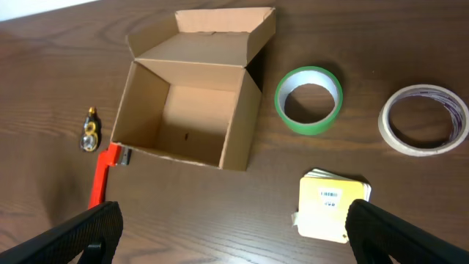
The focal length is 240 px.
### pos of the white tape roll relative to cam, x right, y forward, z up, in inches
(10.0, 11.7, 1.9)

